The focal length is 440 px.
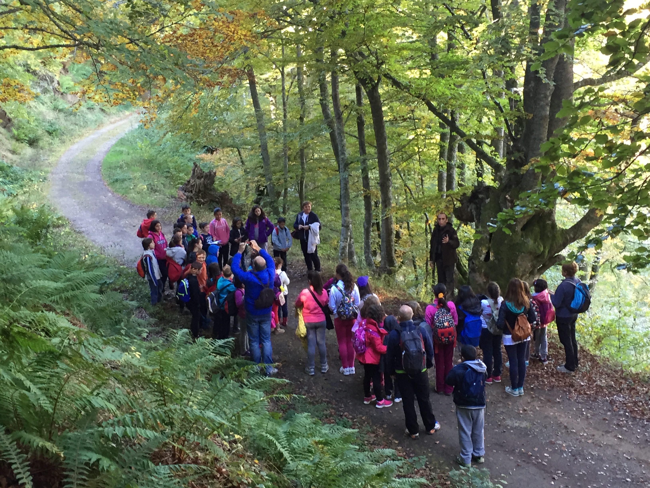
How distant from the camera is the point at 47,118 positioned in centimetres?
2961

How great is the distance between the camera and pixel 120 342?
18.3ft

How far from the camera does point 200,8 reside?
8219 mm

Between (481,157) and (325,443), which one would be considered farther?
(481,157)

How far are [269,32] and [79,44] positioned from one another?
17.2 feet

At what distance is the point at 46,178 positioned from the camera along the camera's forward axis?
22391mm

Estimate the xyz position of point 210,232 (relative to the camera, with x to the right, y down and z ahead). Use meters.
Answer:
(-2.97, -0.29, 11.35)

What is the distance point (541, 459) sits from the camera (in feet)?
20.6

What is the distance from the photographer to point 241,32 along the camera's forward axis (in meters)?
10.2

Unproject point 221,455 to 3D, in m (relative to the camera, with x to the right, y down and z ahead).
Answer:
(-0.75, 1.53, 3.16)

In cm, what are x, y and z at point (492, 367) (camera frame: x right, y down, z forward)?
(314, 232, 823)

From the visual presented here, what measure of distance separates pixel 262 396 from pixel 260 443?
118cm

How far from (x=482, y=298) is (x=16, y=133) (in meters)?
27.7

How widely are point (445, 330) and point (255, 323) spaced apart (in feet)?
10.5

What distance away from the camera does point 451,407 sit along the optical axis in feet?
24.0

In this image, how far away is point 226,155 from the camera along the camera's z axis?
944 inches

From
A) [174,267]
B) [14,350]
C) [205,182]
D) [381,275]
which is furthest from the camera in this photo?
[205,182]

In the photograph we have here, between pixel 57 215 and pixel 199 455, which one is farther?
pixel 57 215

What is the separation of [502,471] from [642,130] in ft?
15.2

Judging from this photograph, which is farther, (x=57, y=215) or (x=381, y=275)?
(x=57, y=215)

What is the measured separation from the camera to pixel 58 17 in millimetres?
6328

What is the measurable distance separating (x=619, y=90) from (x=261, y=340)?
7.79 m

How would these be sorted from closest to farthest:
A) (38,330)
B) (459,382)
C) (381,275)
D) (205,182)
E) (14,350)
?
(14,350), (38,330), (459,382), (381,275), (205,182)
